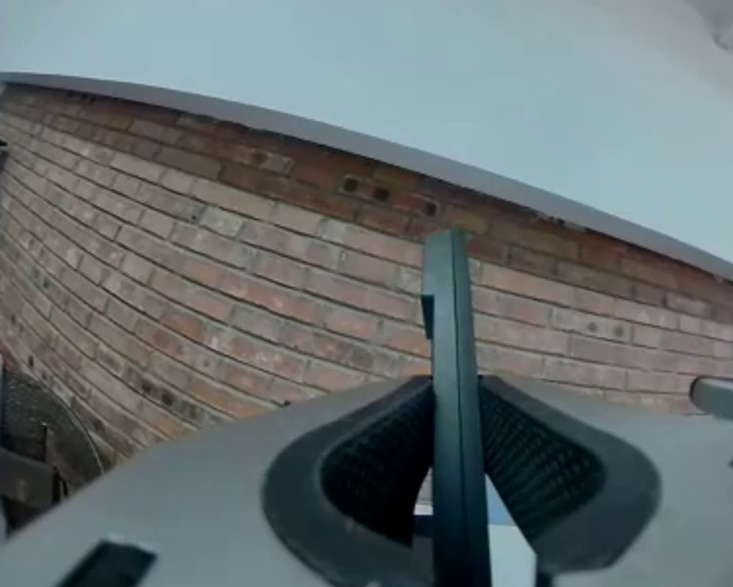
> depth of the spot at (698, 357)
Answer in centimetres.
51.1
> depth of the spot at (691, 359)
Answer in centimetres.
51.5
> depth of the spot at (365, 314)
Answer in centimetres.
62.2
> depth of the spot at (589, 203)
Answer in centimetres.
45.7
